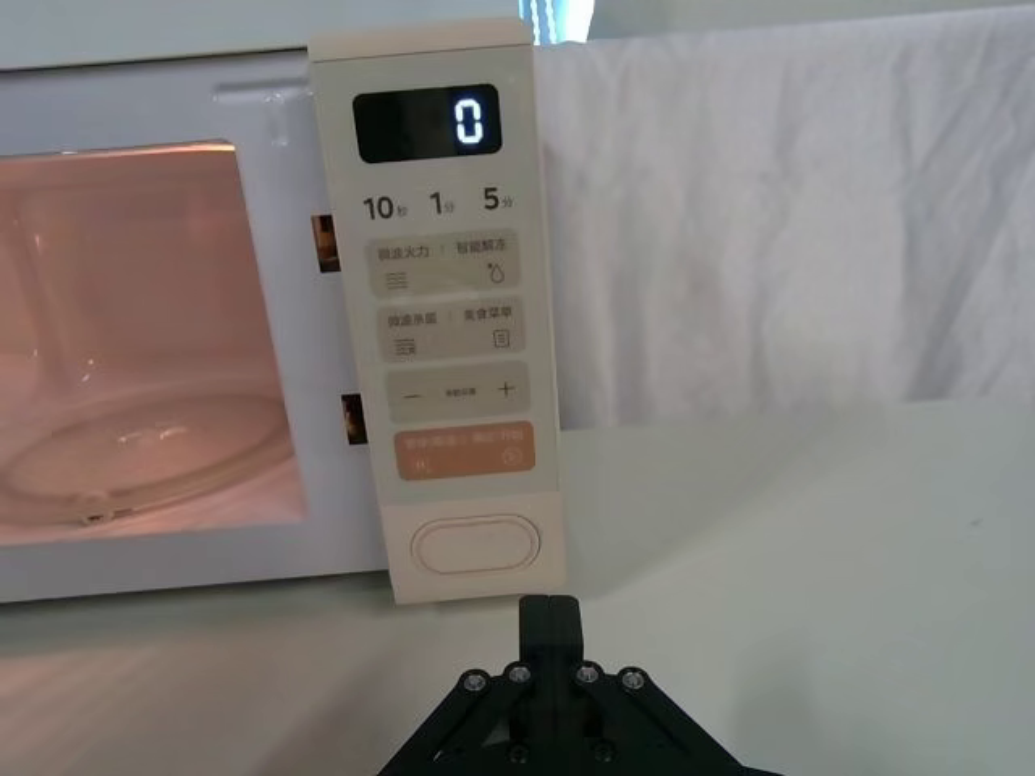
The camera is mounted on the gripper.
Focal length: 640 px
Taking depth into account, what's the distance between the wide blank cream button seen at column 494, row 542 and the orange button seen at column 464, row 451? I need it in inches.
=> 1.8 inches
